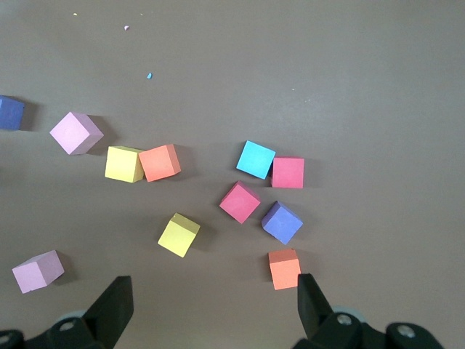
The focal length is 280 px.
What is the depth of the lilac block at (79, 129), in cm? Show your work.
Real size ≈ 7.9 cm
Edge pixels: (62, 147), (90, 119)
Apparent size = √((90 - 62)² + (147 - 119)²) = 40 px
Distance from the camera = focal length × real size / apparent size = 280 × 7.9 / 40 = 55.3 cm
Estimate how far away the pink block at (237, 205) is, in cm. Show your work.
Real size ≈ 6.4 cm
Edge pixels: (230, 215), (250, 190)
Apparent size = √((250 - 230)² + (215 - 190)²) = 32 px
Distance from the camera = focal length × real size / apparent size = 280 × 6.4 / 32 = 56.0 cm
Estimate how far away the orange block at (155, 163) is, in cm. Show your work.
Real size ≈ 7.0 cm
Edge pixels: (143, 168), (176, 157)
Apparent size = √((176 - 143)² + (168 - 157)²) = 35 px
Distance from the camera = focal length × real size / apparent size = 280 × 7.0 / 35 = 56.0 cm
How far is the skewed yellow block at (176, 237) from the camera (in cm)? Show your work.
Real size ≈ 7.4 cm
Edge pixels: (170, 250), (187, 219)
Apparent size = √((187 - 170)² + (250 - 219)²) = 35 px
Distance from the camera = focal length × real size / apparent size = 280 × 7.4 / 35 = 59.2 cm
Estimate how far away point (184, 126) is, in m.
0.61
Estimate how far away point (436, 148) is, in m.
0.58
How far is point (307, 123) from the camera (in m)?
0.59
